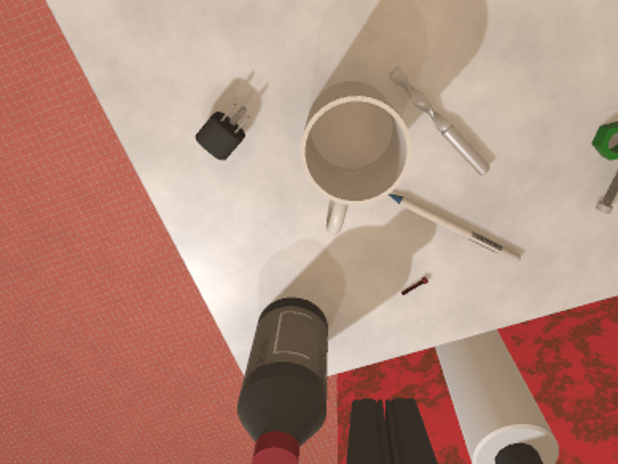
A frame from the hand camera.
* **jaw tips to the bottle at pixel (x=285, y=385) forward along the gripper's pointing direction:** 16.9 centimeters.
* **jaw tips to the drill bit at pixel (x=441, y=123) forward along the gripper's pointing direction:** 26.9 centimeters.
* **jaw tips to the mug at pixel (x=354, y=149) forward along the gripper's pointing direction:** 27.3 centimeters.
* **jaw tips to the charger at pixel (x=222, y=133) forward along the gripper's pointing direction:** 24.4 centimeters.
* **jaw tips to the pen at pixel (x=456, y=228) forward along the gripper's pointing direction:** 27.0 centimeters.
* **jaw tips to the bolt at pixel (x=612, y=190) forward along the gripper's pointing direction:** 27.0 centimeters.
